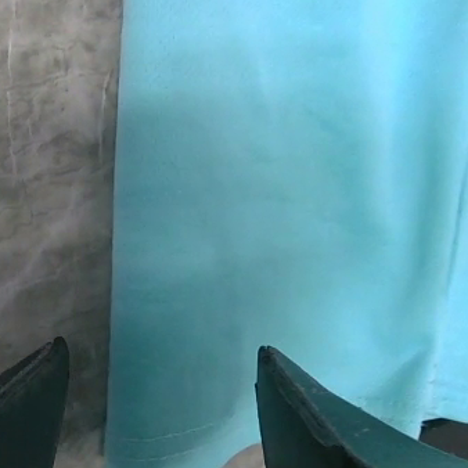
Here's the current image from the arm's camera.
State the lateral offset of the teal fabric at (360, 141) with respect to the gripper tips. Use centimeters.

right 6.5

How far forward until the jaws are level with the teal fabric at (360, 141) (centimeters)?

7.3

